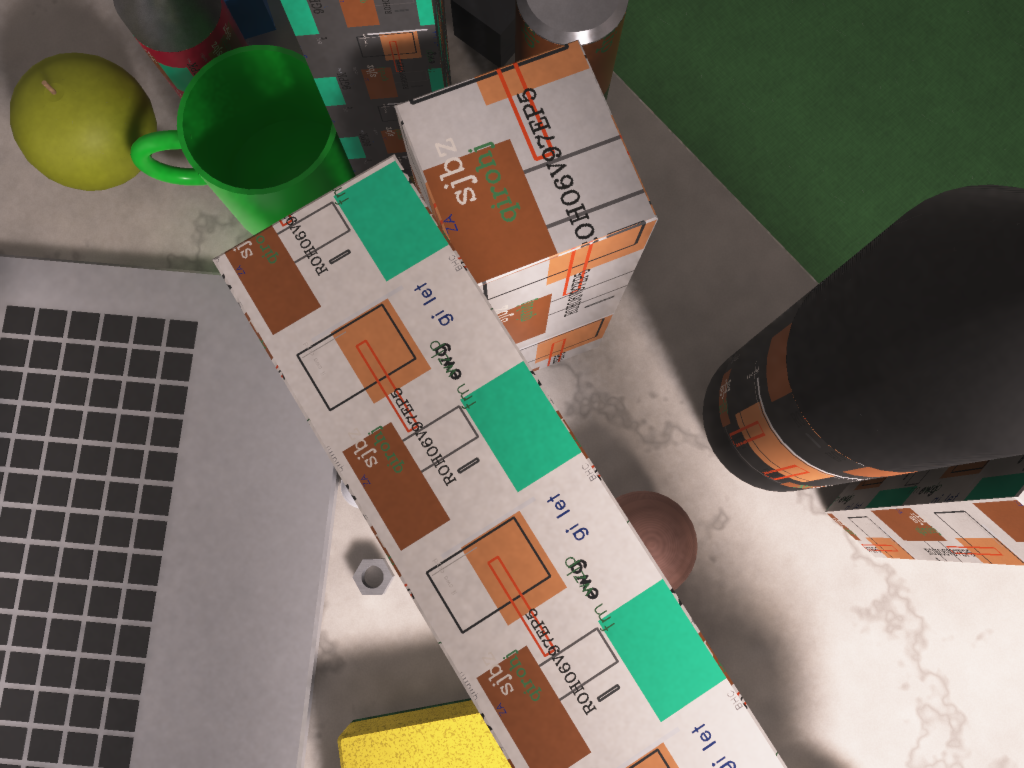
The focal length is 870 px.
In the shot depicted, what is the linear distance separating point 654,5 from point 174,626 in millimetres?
1078

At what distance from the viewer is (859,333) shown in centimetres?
27.9

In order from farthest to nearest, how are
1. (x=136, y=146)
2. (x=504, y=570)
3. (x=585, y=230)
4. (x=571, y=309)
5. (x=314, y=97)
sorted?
(x=314, y=97)
(x=136, y=146)
(x=571, y=309)
(x=585, y=230)
(x=504, y=570)

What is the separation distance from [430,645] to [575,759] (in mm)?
295

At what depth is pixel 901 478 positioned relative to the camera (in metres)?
0.427

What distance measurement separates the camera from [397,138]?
42.1cm

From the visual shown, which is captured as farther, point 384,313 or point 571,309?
point 571,309

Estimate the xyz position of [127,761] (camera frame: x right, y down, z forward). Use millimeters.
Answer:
(-203, 199, 459)

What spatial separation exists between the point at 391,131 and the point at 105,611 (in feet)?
0.982

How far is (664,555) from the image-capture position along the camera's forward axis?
0.436m

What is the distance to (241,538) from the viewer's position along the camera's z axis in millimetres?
480

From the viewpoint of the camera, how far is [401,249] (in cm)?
22.0

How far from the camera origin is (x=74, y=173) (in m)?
0.480

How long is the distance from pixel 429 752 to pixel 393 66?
326 millimetres

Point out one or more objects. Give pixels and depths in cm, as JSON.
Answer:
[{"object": "mug", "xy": [252, 136], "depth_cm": 53.0}]

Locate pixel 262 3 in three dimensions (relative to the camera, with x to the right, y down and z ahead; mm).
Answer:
(-149, -227, 518)

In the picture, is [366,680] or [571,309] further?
[366,680]

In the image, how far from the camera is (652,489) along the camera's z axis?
497mm
